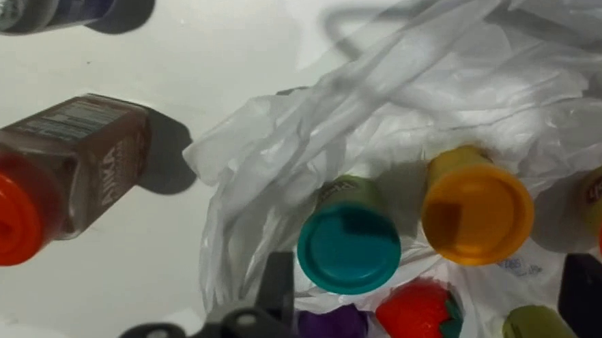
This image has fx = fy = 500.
**Question:** Who's closer to the camera, point column 313, row 33 or the red-capped bottle near column 93, row 157?
A) the red-capped bottle near column 93, row 157
B) point column 313, row 33
**Answer:** A

**Question:** Please report the distance between the lens and the red toy strawberry near column 418, row 317.
A) 44 cm
B) 27 cm
C) 118 cm
D) 72 cm
**Answer:** B

**Question:** Tell me if point column 332, row 274 is farther away than point column 382, row 334.
A) Yes
B) No
**Answer:** B

**Question:** Is the white plastic bag near column 496, row 75 less than 40 cm out from the lens?
A) No
B) Yes
**Answer:** B

**Question:** If you measured from the camera, would point column 460, row 59 or point column 436, row 16 be closer?
A) point column 436, row 16
B) point column 460, row 59
**Answer:** A

**Question:** Tell me the distance from the camera to point column 175, row 148.
A) 138 cm
B) 29 cm
C) 64 cm
D) 14 cm
**Answer:** B

**Question:** Along the viewing direction, how far away is point column 238, row 264?
A) 24 cm
B) 37 cm
**Answer:** A

